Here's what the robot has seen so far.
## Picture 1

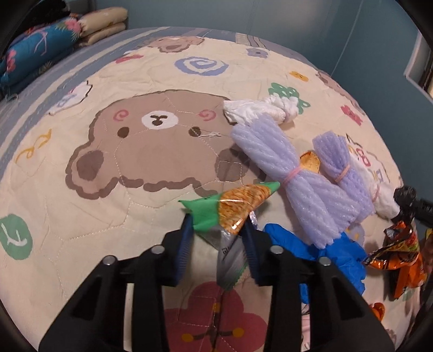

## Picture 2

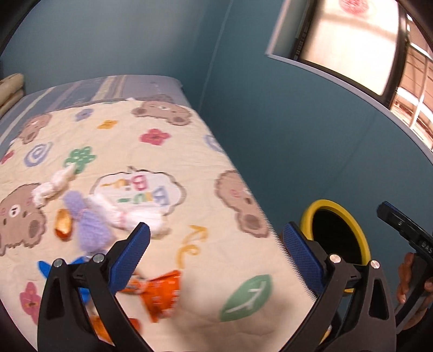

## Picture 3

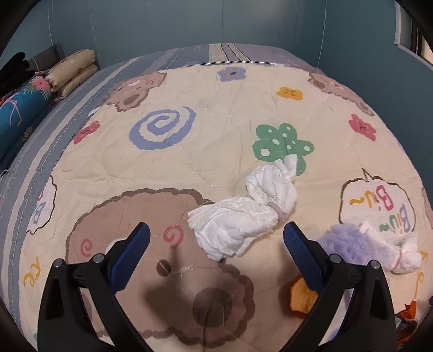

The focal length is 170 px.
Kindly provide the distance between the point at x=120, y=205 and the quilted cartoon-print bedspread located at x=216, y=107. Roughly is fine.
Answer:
0.22 m
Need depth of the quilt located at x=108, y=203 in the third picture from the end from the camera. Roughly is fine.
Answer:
0.13 m
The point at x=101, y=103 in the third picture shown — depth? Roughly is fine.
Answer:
0.39 m
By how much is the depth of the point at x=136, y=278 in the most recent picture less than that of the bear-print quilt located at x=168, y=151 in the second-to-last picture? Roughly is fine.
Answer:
0.28 m
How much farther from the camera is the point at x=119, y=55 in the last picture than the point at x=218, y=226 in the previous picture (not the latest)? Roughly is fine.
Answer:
0.73 m
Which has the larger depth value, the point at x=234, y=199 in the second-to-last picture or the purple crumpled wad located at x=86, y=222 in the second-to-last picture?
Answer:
the point at x=234, y=199 in the second-to-last picture
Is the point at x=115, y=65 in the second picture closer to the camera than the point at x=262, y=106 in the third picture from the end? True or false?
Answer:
false
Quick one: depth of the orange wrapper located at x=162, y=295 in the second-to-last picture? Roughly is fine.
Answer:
0.16 m
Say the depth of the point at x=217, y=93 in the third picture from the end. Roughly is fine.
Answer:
0.24 m
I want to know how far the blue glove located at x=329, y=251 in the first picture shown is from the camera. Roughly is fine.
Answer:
0.11 m
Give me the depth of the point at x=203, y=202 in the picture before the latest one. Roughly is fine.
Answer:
0.33 m
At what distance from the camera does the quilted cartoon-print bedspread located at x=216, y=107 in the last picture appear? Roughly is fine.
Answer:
0.28 m
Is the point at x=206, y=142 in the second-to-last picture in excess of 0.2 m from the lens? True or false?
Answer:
true
